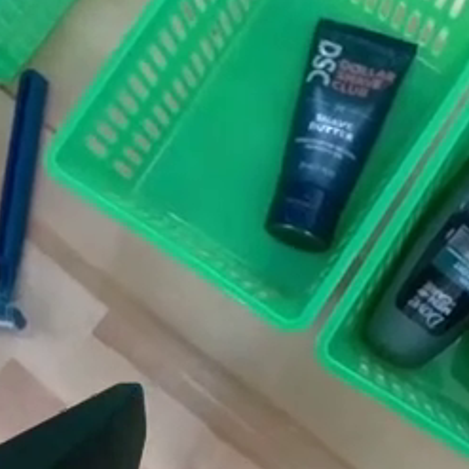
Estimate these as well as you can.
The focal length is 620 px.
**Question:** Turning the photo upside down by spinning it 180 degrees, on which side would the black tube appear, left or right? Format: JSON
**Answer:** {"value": "left"}

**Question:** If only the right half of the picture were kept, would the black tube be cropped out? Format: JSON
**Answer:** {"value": "no"}

